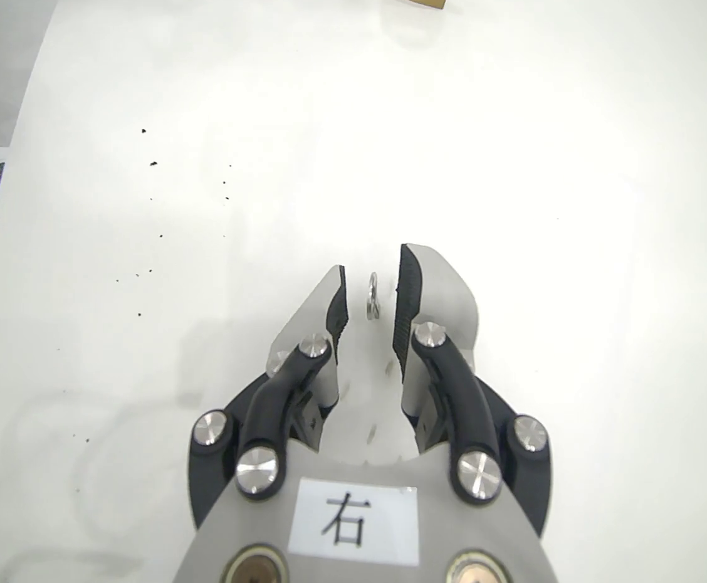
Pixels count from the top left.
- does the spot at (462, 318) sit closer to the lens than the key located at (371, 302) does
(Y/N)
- Y
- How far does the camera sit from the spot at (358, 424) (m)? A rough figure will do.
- 0.14 m, roughly.
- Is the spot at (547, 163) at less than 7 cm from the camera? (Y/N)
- N
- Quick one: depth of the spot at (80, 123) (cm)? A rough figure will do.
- Around 15 cm.
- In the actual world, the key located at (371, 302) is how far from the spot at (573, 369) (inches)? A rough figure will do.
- Roughly 4 in.
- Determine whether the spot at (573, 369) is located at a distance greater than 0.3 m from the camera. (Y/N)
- N
